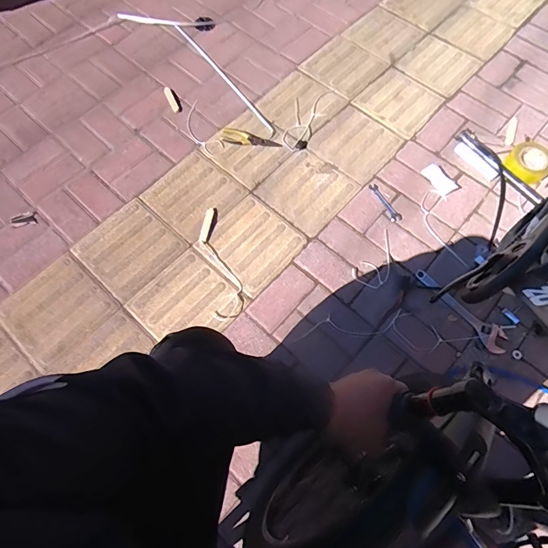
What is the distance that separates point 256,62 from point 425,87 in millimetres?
597

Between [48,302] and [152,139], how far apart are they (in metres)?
0.607

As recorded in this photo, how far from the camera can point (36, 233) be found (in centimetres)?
109.5

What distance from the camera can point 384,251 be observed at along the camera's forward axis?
1.049m

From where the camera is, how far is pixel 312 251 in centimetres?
105.2

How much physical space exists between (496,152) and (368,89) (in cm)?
46.1

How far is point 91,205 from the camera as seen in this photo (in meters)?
1.114

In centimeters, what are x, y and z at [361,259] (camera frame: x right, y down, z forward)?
(25.0, -4.0, 104.0)

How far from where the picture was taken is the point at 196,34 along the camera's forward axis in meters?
1.357

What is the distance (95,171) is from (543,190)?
54.73 inches

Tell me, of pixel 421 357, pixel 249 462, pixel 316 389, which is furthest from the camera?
pixel 421 357

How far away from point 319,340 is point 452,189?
0.626 m

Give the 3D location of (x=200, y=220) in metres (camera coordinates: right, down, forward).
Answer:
(-0.219, -0.159, 1.086)

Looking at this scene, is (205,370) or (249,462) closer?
(205,370)

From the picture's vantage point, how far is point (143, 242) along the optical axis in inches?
42.11

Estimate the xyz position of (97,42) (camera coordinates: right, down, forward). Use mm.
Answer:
(-683, -897, 1416)

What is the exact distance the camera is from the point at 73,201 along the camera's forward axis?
1.124m

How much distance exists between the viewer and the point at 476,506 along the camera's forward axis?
1.440ft

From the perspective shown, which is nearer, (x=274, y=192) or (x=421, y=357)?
(x=421, y=357)

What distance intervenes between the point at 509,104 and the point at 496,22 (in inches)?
15.36

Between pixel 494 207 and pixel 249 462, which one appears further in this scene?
pixel 494 207

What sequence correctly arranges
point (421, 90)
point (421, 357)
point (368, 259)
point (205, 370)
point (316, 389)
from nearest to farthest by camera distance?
point (205, 370)
point (316, 389)
point (421, 357)
point (368, 259)
point (421, 90)

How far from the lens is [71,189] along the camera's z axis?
45.55 inches
